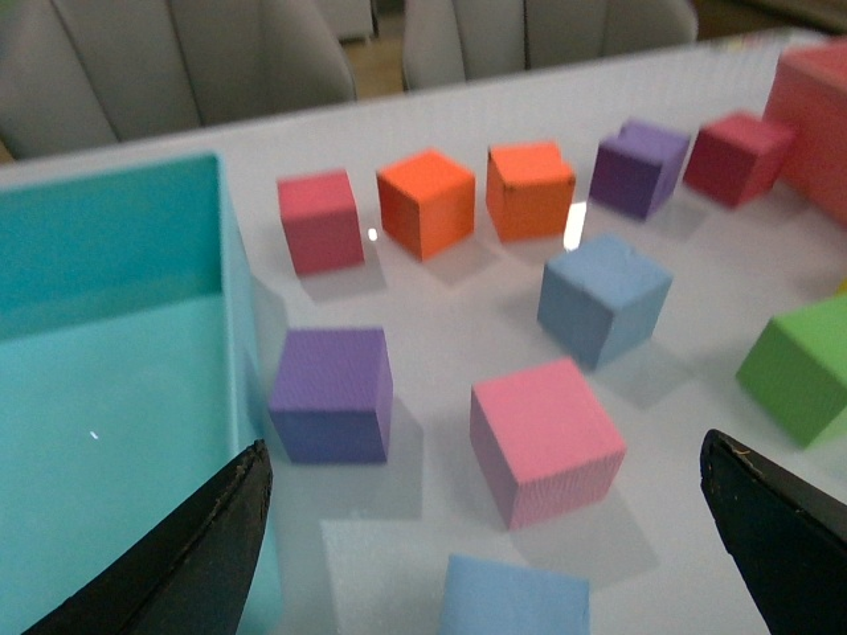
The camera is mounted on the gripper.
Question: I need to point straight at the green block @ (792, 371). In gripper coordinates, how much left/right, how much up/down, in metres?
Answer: 0.21 right, then 0.11 down

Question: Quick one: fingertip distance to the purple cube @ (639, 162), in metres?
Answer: 0.42

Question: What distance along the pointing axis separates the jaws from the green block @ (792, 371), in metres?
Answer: 0.18

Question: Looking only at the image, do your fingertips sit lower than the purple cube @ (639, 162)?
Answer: yes

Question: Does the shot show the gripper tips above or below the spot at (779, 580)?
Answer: above

